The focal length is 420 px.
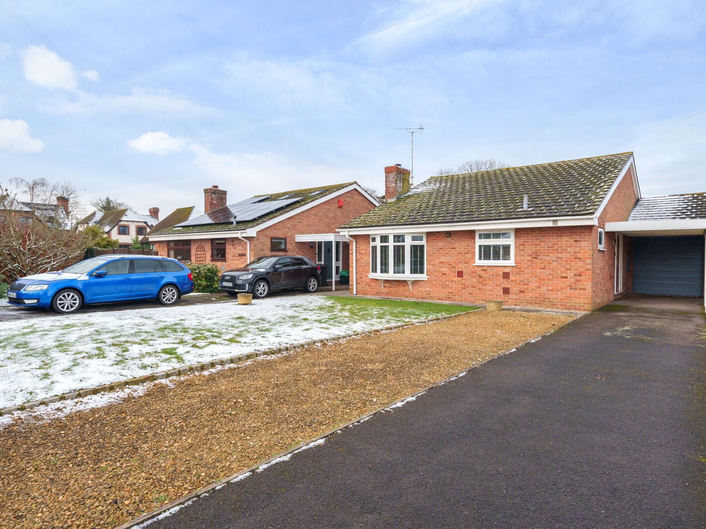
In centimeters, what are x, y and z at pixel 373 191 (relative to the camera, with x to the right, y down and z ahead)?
(264, -910, 5187)

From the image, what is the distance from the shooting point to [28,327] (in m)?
8.53

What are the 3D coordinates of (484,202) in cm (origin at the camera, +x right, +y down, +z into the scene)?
(453, -212, 1416)

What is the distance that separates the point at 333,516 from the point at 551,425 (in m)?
2.40

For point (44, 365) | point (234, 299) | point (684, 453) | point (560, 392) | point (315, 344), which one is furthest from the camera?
point (234, 299)

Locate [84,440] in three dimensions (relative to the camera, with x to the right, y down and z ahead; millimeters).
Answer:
(-2283, 1507, 3670)

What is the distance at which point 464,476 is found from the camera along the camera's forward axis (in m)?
3.02

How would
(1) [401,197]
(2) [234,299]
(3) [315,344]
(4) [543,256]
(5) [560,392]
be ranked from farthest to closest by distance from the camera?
(1) [401,197], (2) [234,299], (4) [543,256], (3) [315,344], (5) [560,392]

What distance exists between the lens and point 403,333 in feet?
27.5

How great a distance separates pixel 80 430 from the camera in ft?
12.8

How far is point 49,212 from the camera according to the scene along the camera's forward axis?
66.1 ft

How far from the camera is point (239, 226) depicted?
18.5 meters

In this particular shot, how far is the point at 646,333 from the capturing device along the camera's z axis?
828cm

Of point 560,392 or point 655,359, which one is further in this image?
point 655,359

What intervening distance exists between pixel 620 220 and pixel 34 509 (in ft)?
52.7

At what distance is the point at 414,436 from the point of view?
3.69m

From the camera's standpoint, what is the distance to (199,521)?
8.35 feet

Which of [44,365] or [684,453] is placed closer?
[684,453]

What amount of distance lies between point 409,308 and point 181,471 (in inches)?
372

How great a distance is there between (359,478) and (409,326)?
6.26 meters

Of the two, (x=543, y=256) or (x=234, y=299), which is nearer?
(x=543, y=256)

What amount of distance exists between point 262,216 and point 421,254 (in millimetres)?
7910

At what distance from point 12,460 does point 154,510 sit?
155cm
